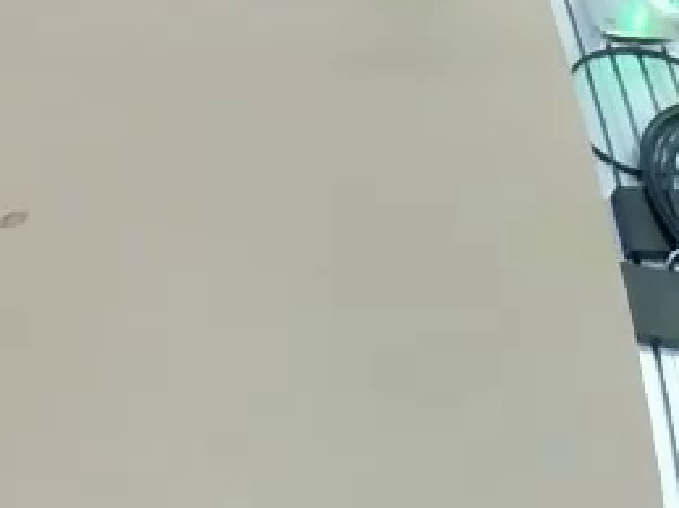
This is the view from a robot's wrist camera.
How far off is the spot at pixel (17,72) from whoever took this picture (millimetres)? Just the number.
571
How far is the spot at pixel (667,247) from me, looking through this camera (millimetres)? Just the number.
733
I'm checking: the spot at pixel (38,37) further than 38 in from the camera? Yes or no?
No
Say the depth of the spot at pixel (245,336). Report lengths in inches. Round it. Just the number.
20
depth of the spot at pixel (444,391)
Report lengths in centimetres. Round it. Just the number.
50
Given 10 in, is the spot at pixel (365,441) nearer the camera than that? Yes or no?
No
